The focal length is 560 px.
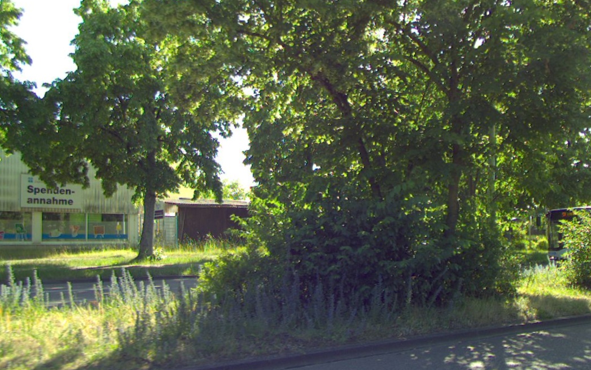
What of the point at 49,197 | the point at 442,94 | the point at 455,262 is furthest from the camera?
the point at 49,197

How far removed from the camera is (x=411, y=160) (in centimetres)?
1003

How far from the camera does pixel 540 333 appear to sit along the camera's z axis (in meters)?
7.95

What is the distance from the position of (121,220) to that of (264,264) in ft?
94.9

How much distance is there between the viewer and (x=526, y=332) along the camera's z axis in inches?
317

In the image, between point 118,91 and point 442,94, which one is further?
point 118,91

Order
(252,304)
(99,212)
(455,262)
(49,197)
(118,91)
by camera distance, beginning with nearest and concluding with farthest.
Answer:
(252,304), (455,262), (118,91), (49,197), (99,212)

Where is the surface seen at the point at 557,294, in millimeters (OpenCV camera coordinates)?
(4737, 1918, 10426)

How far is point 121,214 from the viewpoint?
3612cm

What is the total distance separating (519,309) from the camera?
29.4 feet

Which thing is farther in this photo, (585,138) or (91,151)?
(585,138)

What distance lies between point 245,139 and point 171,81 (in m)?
23.2

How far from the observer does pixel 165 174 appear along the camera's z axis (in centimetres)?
2597

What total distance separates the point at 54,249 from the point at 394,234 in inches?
975

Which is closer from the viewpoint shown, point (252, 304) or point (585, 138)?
point (252, 304)

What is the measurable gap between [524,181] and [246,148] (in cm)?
2258

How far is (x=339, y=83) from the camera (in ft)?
26.4

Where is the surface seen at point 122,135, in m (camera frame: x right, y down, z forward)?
(-7.56, -2.06, 23.83)

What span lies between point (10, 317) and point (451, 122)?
740cm

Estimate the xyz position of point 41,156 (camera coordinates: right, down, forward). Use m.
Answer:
(-10.46, -1.13, 22.23)

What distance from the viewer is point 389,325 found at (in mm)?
7299

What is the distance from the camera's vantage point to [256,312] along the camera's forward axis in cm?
659

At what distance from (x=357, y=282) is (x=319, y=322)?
133cm
